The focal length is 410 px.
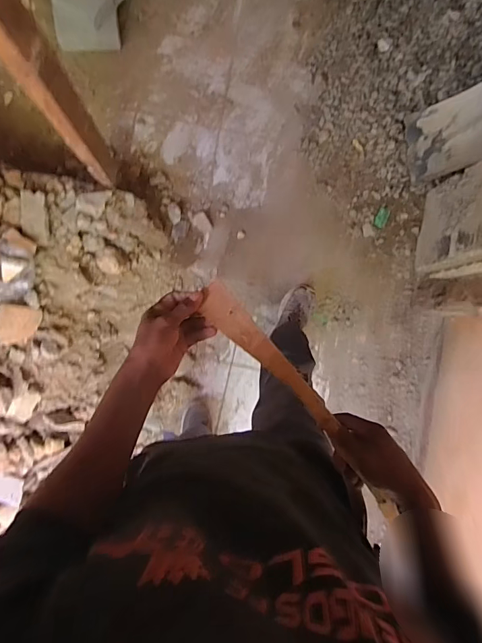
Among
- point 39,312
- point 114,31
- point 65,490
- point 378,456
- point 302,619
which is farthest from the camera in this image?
point 114,31

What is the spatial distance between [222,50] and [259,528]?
1.54 meters

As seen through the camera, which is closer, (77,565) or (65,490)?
(77,565)

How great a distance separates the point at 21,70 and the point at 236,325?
532mm

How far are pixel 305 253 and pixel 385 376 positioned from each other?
52.2 cm

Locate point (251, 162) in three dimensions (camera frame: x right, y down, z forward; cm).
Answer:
(3.9, -56.3, 142.8)

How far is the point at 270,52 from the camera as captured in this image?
141.8 centimetres

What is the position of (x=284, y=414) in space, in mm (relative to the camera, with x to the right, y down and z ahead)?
(95, 202, 900)

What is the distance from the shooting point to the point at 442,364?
136.7cm

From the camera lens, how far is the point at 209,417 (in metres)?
1.42

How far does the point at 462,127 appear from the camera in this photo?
1.24 metres

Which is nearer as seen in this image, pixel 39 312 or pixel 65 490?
pixel 65 490

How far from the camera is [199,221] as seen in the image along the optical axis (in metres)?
1.40

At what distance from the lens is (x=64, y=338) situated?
3.953ft

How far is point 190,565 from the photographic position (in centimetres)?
28.6

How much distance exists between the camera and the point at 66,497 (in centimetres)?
44.6

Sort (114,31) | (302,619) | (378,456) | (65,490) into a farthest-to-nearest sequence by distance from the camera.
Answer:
(114,31)
(378,456)
(65,490)
(302,619)

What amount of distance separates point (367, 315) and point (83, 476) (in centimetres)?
118.9

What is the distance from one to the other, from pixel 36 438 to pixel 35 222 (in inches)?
25.24

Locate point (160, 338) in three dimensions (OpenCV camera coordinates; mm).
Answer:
(-104, 22, 529)

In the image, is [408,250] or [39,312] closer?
[39,312]

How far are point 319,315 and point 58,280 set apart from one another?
0.86 meters

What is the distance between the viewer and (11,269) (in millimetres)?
1078
